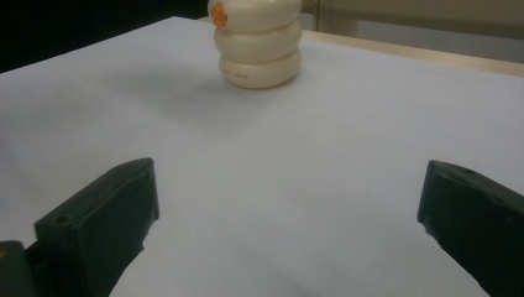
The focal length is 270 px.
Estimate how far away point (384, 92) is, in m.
0.299
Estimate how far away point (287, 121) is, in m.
0.270
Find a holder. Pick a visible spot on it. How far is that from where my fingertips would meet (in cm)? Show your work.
Where the fingertips would meet: at (282, 164), depth ~ 11.2 cm
Holder: at (258, 46), depth ~ 28.6 cm
Forward = object depth - fingertip depth = 28.6 - 11.2 = 17.4 cm
Right of the fingertips ~ -1.2 cm
Down from the fingertips ~ -11.5 cm
Total distance = sqrt(forward**2 + right**2 + down**2) = sqrt(17.4**2 + (-1.2)**2 + (-11.5)**2) = 20.9 cm
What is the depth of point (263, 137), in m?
0.253
